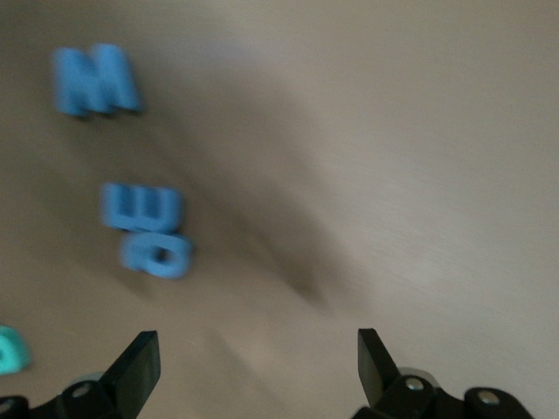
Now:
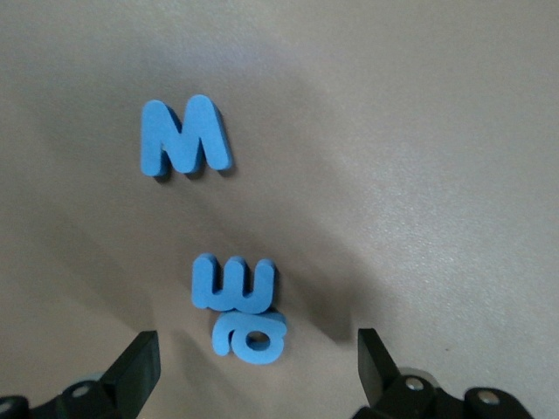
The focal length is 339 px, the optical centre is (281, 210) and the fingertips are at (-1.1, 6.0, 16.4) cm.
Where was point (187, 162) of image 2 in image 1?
[95, 101]
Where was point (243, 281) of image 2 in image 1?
[147, 203]
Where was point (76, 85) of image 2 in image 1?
out of view
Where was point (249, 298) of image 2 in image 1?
[153, 218]
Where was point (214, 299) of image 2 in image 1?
[121, 219]
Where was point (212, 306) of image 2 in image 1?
[120, 225]
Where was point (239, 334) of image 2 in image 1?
[145, 250]
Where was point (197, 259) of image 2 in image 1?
[105, 185]
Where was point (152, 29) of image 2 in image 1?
out of view
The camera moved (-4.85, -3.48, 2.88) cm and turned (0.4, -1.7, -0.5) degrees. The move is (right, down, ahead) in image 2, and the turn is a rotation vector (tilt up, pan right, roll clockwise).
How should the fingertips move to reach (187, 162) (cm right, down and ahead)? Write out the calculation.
Same point in image 1: (95, 101)
Lens distortion: small
Corrected for the turn = (95, 101) rotated by (-0.4, 1.7, 0.5) degrees = (109, 104)
Shift in x = 109 - 187 = -78 px
Pixels from centre = 109 - 281 = -172 px
Depth = (focal length × move right - pixels from centre × move ahead) / shift = (339 × (-4.85) - (-172) × 2.88) / (-78) = (-1644.15 - (-495.36)) / (-78) = -1148.79 / (-78) = 14.7 cm
Right of the camera = (x - centre x) × depth / focal length = (187 - 281) × 14.7 / 339 = -4.1 cm
Down from the camera = (y - centre y) × depth / focal length = (162 - 210) × 14.7 / 339 = -2.1 cm
Offset = (right, down, depth) - fingertips = (-4.1, -2.1, 14.7) - (-1.1, 6.0, 16.4) = (-3.0, -8.1, -1.7) cm
Between the fingers? no
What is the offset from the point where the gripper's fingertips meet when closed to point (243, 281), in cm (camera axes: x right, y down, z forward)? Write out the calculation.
Same point in image 1: (147, 203)
Lens distortion: small
Corrected for the turn = (147, 203) rotated by (-0.4, 1.7, 0.5) degrees = (159, 204)
Shift in x = 159 - 243 = -84 px
Pixels from centre = 159 - 281 = -122 px
Depth = (focal length × move right - pixels from centre × move ahead) / shift = (339 × (-4.85) - (-122) × 2.88) / (-84) = (-1644.15 - (-351.36)) / (-84) = -1292.79 / (-84) = 15.4 cm
Right of the camera = (x - centre x) × depth / focal length = (243 - 281) × 15.4 / 339 = -1.7 cm
Down from the camera = (y - centre y) × depth / focal length = (281 - 210) × 15.4 / 339 = 3.2 cm
Offset = (right, down, depth) - fingertips = (-1.7, 3.2, 15.4) - (-1.1, 6.0, 16.4) = (-0.6, -2.8, -1.0) cm
Between the fingers? no
